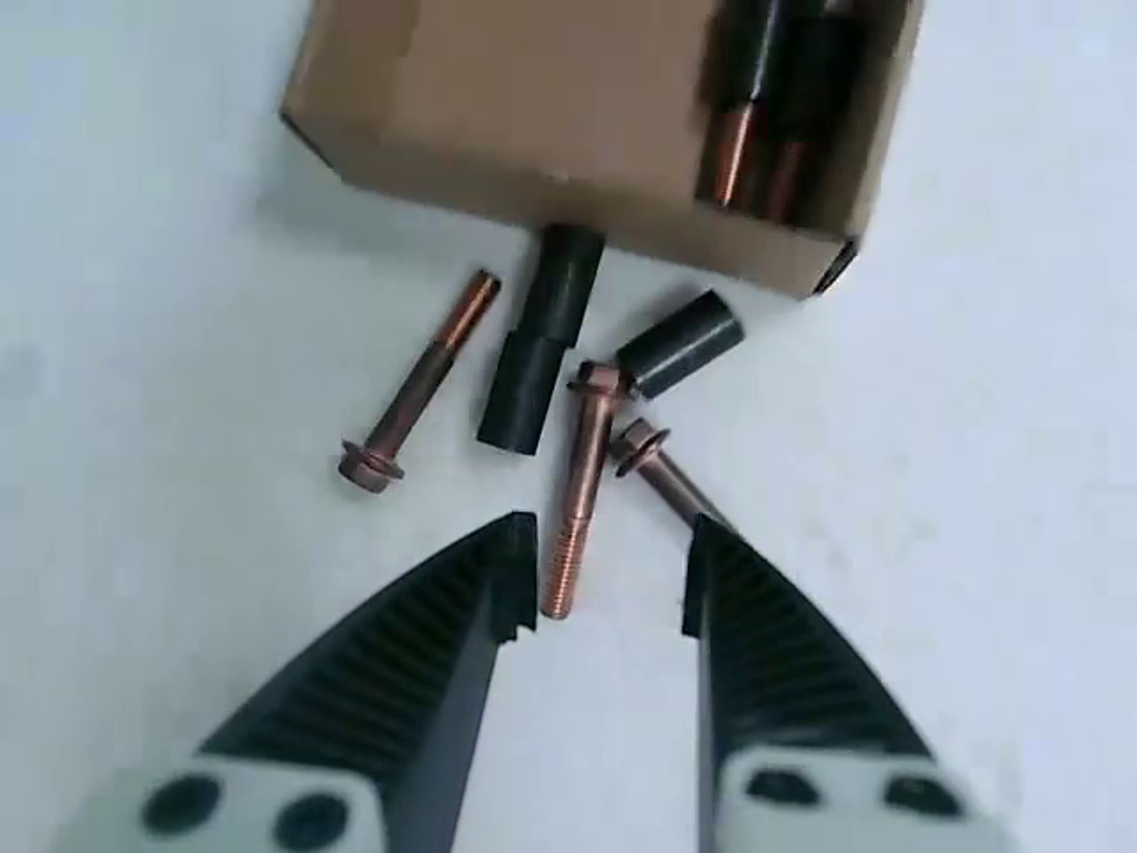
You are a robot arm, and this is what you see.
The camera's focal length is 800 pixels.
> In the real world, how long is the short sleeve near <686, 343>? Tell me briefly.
Around 3.3 centimetres long.
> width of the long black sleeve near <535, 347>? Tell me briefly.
Somewhere near 1.6 centimetres.
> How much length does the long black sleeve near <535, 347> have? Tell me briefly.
6.4 centimetres.
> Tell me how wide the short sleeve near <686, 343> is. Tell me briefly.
Best guess: 1.6 centimetres.
